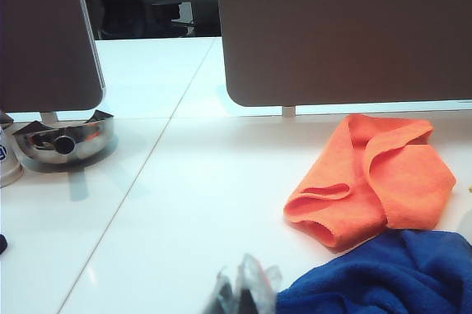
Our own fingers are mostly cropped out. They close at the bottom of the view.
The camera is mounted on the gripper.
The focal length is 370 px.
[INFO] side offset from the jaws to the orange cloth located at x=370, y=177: 10.9 cm to the right
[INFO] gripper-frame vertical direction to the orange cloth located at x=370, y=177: down
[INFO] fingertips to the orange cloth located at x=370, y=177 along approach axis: 25.8 cm
